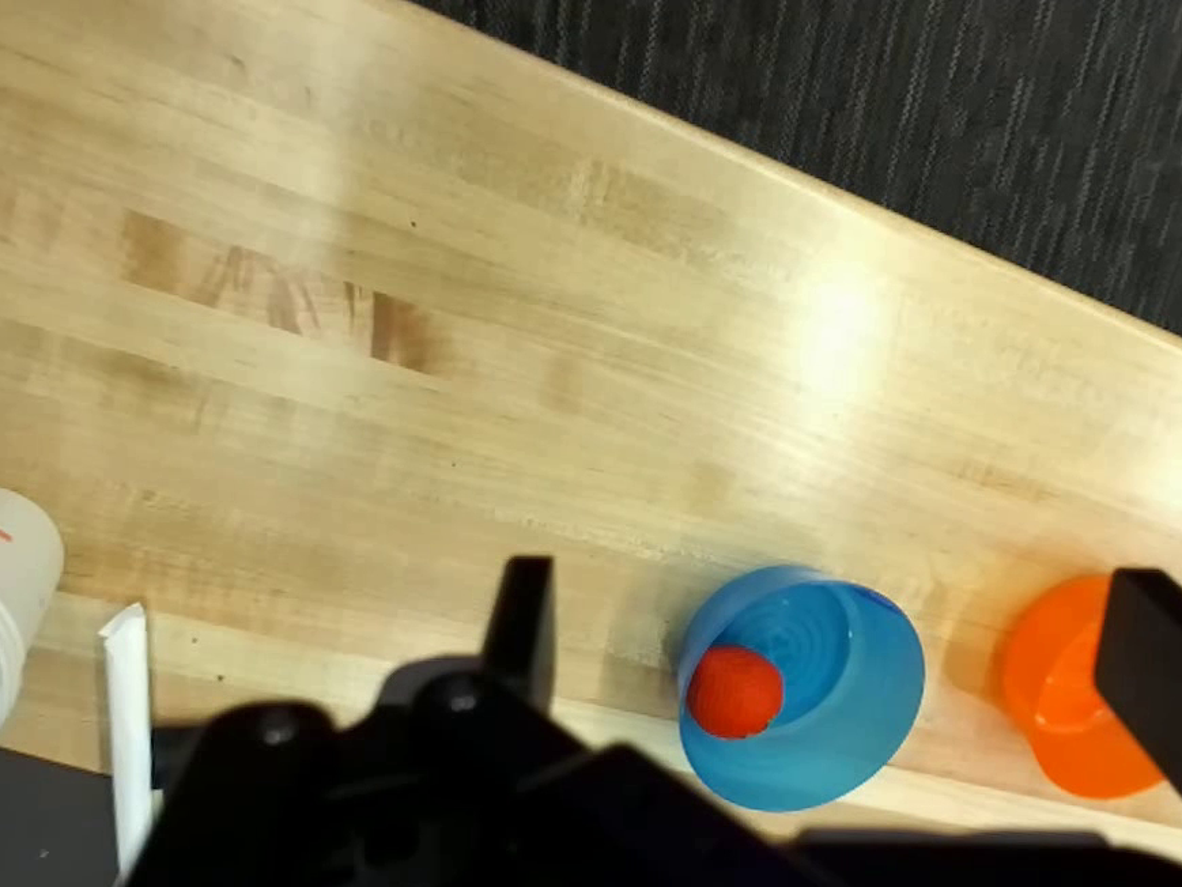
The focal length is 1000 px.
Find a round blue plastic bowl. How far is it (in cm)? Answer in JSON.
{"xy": [804, 776], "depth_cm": 48.9}
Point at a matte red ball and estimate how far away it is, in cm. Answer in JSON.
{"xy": [736, 690], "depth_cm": 44.9}
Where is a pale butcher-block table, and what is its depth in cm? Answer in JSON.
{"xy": [539, 436], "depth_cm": 43.2}
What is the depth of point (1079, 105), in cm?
156.0
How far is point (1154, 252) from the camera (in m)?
1.68
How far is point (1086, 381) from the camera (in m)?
0.49
